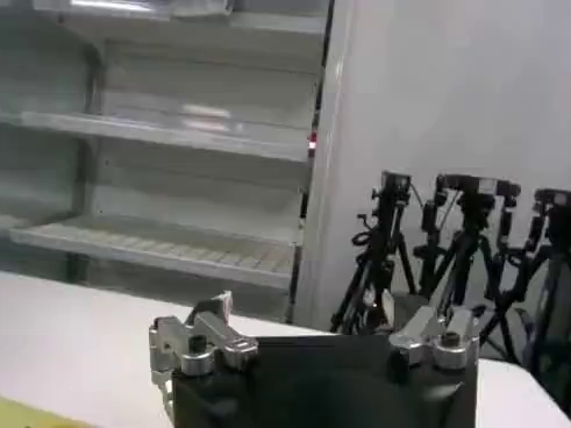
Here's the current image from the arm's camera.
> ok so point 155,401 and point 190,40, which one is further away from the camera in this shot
Point 190,40
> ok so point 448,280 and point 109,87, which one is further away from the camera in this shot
Point 109,87
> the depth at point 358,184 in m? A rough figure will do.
1.6 m
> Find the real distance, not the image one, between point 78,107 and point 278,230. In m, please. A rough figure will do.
0.9 m
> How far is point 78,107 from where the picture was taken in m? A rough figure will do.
1.5 m
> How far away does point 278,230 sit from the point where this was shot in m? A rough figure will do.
1.5 m
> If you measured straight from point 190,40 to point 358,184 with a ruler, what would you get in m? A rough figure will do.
0.8 m
